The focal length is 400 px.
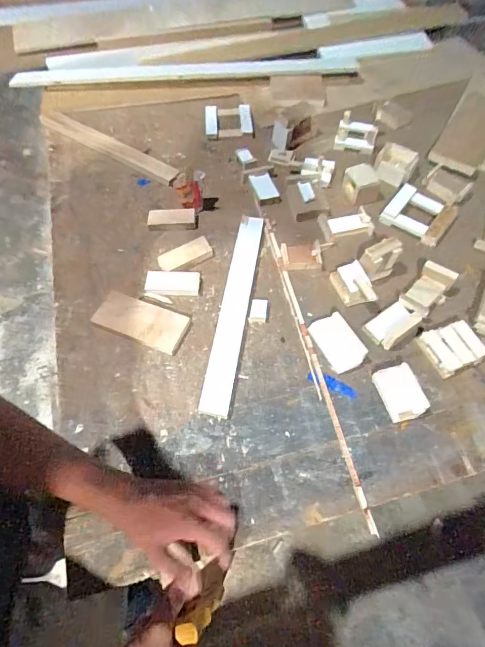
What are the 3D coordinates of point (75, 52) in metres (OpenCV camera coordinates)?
(-0.434, -0.703, 1.038)

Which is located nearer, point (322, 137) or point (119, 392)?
point (119, 392)

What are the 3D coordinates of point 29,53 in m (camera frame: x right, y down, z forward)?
(-0.556, -0.703, 1.042)

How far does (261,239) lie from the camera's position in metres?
0.78

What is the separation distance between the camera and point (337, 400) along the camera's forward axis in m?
0.62

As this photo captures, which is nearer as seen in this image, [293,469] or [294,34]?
[293,469]

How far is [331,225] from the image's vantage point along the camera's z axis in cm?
78.7

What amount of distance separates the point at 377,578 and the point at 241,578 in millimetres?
405

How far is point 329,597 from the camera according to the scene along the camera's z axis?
114.8 centimetres

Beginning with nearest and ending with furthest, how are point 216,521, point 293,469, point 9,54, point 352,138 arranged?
point 216,521 < point 293,469 < point 352,138 < point 9,54

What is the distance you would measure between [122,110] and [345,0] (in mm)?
654

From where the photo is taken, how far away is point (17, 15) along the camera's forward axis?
114.9cm

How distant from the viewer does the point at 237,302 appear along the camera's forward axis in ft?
2.37

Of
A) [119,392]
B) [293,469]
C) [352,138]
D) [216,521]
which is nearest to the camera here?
[216,521]

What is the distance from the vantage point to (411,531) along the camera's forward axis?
1240 millimetres

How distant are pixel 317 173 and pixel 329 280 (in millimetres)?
261

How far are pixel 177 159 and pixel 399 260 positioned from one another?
0.53 metres

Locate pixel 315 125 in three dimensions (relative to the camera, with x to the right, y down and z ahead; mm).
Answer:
(163, -444, 896)

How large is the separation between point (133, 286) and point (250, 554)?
90.0 cm

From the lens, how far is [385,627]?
1.11m

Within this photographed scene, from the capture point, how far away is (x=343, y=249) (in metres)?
0.78

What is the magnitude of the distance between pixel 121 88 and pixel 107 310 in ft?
2.13

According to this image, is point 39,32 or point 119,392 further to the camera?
point 39,32
